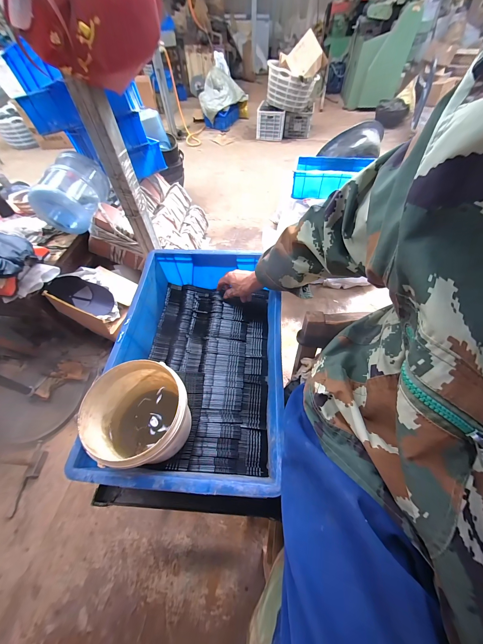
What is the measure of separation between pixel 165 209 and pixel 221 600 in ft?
6.572

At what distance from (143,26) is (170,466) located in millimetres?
1102

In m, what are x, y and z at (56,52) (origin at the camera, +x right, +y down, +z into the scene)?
(-0.492, -0.717, 0.606)

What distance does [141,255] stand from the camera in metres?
1.436

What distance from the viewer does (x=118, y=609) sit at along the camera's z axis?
2.558 feet

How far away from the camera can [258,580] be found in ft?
2.920

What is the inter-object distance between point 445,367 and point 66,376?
1513 millimetres

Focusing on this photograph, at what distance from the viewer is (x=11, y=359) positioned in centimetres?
136.3

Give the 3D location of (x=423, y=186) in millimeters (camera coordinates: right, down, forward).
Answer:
(108, -81, 136)

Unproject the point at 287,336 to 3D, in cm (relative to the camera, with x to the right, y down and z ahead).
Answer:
(28.4, 9.1, 140.7)

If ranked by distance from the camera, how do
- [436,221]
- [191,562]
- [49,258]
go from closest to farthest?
[436,221] < [191,562] < [49,258]

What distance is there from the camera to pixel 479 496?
172 millimetres

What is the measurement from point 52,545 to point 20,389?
2.299 ft

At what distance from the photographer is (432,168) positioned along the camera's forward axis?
13.1 centimetres

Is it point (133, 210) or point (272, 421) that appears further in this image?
point (133, 210)

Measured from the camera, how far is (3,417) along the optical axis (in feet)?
3.647

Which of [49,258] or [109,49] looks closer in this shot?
[109,49]

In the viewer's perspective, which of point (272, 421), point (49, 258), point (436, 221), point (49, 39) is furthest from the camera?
point (49, 258)

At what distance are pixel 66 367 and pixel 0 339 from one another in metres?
0.360

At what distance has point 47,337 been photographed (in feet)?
4.798

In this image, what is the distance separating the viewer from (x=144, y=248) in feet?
4.226

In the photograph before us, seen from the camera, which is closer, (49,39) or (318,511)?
(318,511)

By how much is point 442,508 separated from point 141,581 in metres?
1.151
